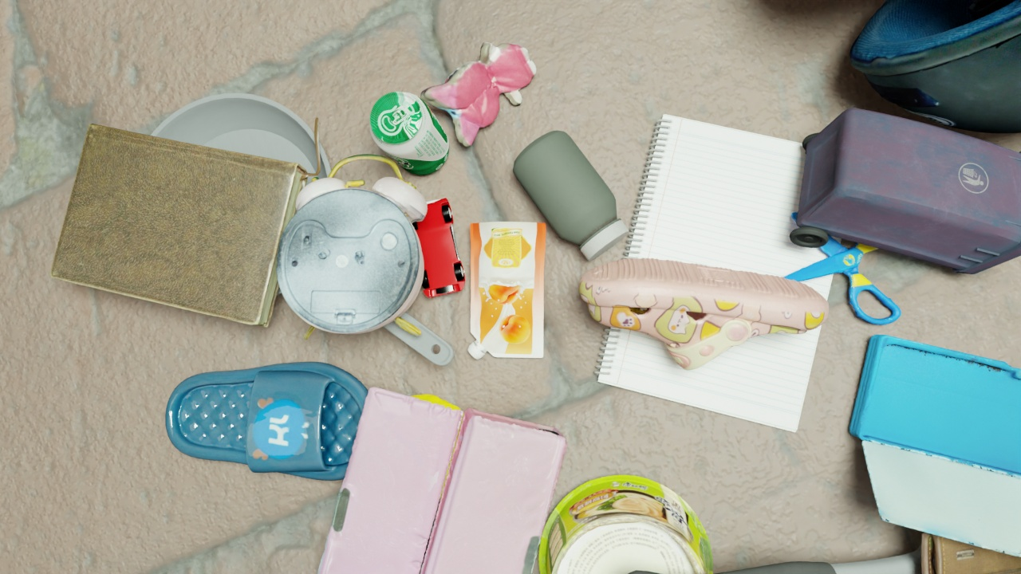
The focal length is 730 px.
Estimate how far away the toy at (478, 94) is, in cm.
66.5
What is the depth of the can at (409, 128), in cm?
63.6
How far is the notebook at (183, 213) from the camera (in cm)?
65.0
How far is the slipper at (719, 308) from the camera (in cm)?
59.8
